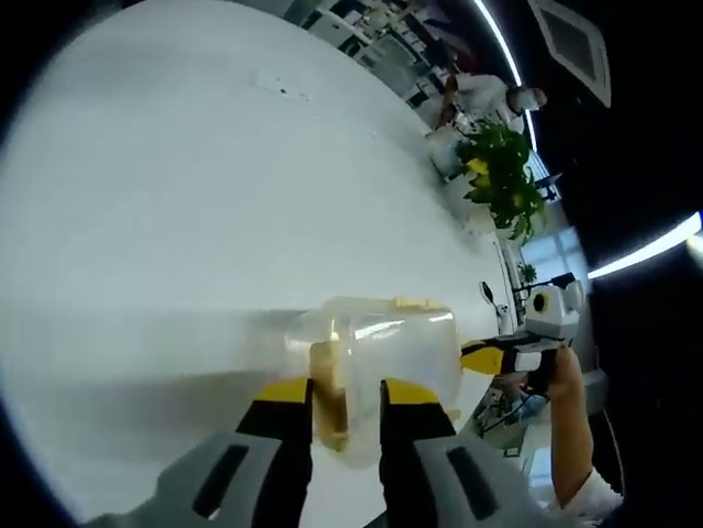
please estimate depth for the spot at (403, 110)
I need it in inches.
29.3 inches
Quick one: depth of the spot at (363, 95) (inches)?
19.3 inches
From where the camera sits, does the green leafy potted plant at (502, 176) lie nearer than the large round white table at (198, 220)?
no
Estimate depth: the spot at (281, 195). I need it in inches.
8.5 inches
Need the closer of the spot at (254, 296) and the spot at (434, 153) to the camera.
the spot at (254, 296)
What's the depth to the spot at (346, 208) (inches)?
11.1 inches
